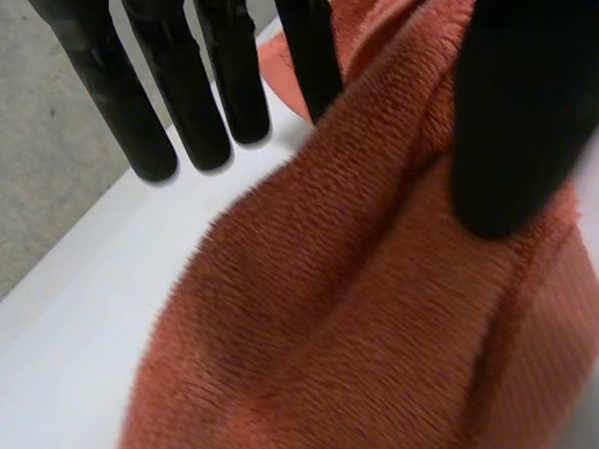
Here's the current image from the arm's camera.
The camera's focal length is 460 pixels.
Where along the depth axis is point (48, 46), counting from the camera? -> 47.6 centimeters
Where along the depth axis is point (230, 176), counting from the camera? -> 30.1 centimeters
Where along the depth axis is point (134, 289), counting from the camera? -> 27.5 centimeters
